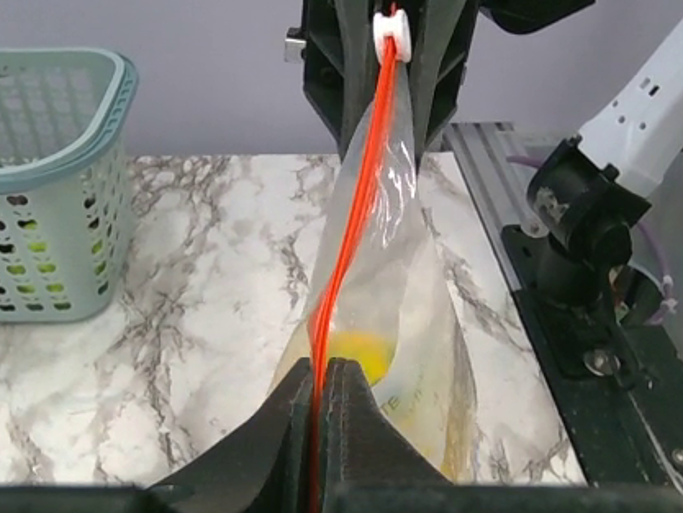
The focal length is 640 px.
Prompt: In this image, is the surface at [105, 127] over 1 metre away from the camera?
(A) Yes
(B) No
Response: B

